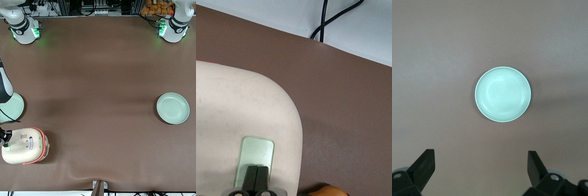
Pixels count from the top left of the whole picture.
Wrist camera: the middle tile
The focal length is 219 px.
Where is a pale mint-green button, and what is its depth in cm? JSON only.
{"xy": [257, 153], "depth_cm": 17.1}
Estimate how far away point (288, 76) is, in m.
0.354
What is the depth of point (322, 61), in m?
0.364
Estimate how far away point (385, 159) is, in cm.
35.6
